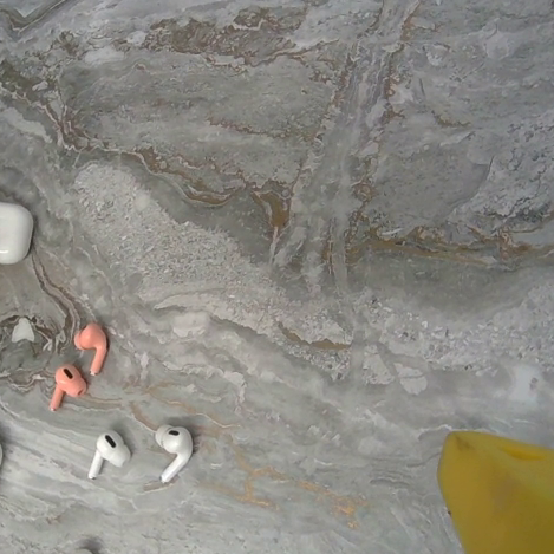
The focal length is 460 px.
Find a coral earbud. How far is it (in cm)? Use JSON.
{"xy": [92, 337], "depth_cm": 29.2}
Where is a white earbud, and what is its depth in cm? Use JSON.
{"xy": [174, 440], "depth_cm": 25.4}
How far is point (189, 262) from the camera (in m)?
0.289
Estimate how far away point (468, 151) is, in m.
0.236
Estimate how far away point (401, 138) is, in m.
0.252
